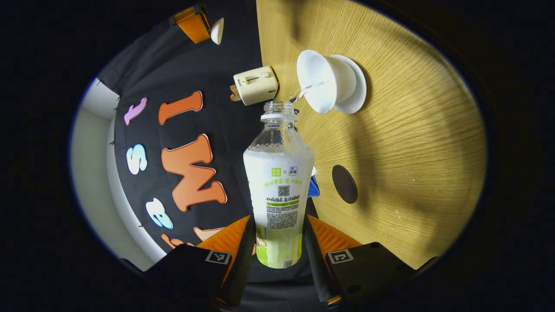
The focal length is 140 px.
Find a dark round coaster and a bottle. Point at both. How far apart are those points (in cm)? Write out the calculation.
Dark round coaster: pixel (344, 181), depth: about 24.4 cm
Bottle: pixel (278, 156), depth: about 8.9 cm
Gap in the image plane: about 13.9 cm
Depth gap = 24.4 - 8.9 = 15.5 cm
Total distance = sqrt(gap in the image plane^2 + depth gap^2) = sqrt(13.9^2 + 15.5^2) = 20.8 cm
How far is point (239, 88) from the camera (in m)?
0.433
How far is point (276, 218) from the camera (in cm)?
10.0
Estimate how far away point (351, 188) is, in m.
0.223
